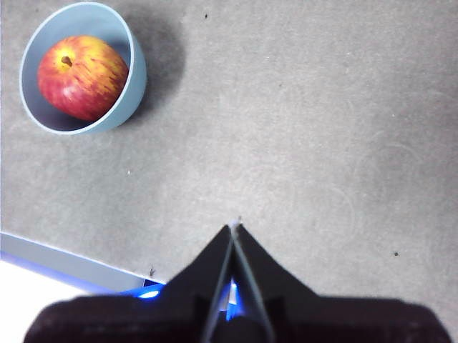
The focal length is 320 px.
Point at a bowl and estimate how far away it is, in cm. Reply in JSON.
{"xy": [134, 79], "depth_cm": 27.5}
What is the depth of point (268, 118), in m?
0.288
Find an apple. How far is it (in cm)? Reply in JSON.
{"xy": [82, 78], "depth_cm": 27.2}
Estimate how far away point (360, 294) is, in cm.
25.3
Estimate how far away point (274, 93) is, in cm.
28.9
